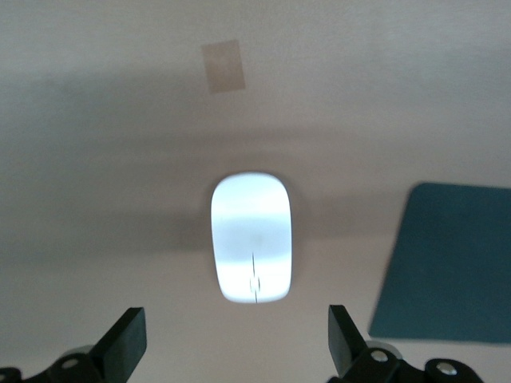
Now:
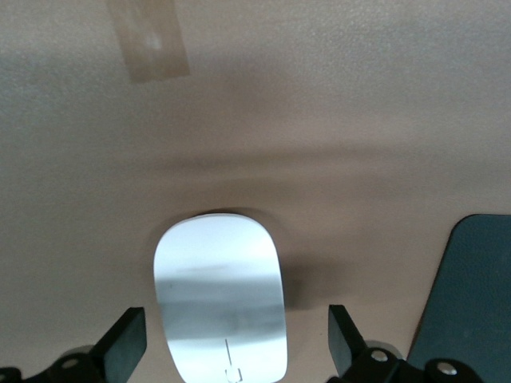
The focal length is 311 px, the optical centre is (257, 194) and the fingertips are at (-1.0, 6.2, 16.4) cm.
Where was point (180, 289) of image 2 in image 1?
[227, 220]
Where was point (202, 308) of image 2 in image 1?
[240, 234]
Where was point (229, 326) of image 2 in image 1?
[256, 246]
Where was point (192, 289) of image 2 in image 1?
[234, 220]
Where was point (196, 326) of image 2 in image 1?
[236, 246]
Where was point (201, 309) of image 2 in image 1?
[239, 235]
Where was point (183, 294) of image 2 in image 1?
[228, 223]
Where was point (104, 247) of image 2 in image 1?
[178, 194]
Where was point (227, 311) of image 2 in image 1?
[255, 235]
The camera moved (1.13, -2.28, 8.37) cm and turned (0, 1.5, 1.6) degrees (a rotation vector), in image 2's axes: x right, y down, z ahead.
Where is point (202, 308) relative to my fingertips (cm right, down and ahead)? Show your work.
Match in image 1: (240, 234)
Lens distortion: small
Corrected for the turn = (240, 234) rotated by (0, -1.5, -1.6) degrees = (233, 235)
Parallax in y = 235 − 308 = -73 px
Pixels from centre = 235 − 194 = 41 px
Depth = (focal length × move down − pixels from centre × move ahead) ÷ parallax = (311 × (-2.28) − 41 × 8.37) ÷ (-73) = (-709.08 − 343.17) ÷ (-73) = -1052.25 ÷ (-73) = 14.4 cm
Right of the camera = (x − centre x) × depth ÷ focal length = (202 − 257) × 14.4 ÷ 311 = -2.5 cm
Down from the camera = (y − centre y) × depth ÷ focal length = (308 − 194) × 14.4 ÷ 311 = 5.3 cm
From the fingertips = (right, down, depth) − fingertips = (-2.5, 5.3, 14.4) − (-1.0, 6.2, 16.4) = (-1.5, -0.9, -2.0) cm
Would closing now pinch that exact spot? maybe
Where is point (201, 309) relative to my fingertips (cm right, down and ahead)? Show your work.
Match in image 1: (239, 235)
Lens distortion: small
Corrected for the turn = (239, 235) rotated by (0, -1.5, -1.6) degrees = (232, 236)
Parallax in y = 236 − 309 = -73 px
Pixels from centre = 236 − 194 = 42 px
Depth = (focal length × move down − pixels from centre × move ahead) ÷ parallax = (311 × (-2.28) − 42 × 8.37) ÷ (-73) = (-709.08 − 351.54) ÷ (-73) = -1060.62 ÷ (-73) = 14.5 cm
Right of the camera = (x − centre x) × depth ÷ focal length = (201 − 257) × 14.5 ÷ 311 = -2.6 cm
Down from the camera = (y − centre y) × depth ÷ focal length = (309 − 194) × 14.5 ÷ 311 = 5.4 cm
From the fingertips = (right, down, depth) − fingertips = (-2.6, 5.4, 14.5) − (-1.0, 6.2, 16.4) = (-1.6, -0.8, -1.9) cm
Would closing now pinch that exact spot? maybe
